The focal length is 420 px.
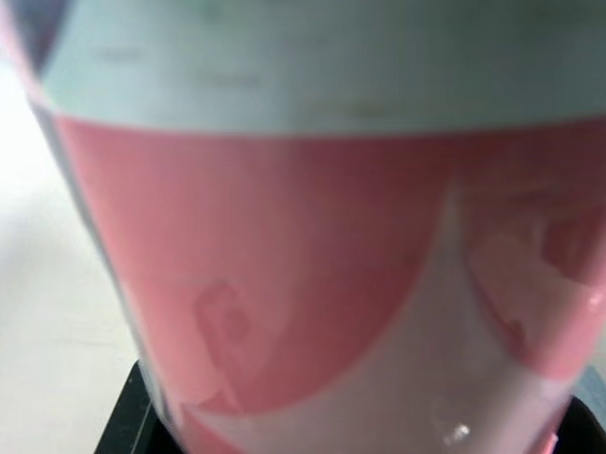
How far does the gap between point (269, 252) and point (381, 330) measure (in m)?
0.039

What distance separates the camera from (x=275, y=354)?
0.095 metres

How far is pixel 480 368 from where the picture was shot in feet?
0.294

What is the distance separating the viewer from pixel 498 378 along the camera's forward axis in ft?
0.289

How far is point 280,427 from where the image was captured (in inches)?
3.22

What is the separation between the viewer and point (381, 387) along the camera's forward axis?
89 mm

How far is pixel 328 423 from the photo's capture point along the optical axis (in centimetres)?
8.3

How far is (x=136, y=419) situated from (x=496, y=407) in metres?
0.068

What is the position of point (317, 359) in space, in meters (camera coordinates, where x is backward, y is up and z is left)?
(-0.092, -0.029, -0.003)

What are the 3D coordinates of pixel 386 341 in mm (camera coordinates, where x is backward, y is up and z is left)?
(-94, -26, -19)

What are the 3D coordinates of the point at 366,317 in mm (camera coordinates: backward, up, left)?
(-97, -21, -15)

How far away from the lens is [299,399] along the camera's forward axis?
3.42 inches

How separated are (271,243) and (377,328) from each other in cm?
4.0

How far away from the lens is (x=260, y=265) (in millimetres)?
117

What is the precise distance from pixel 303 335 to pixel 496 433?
0.044 m

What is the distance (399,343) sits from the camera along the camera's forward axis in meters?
0.093
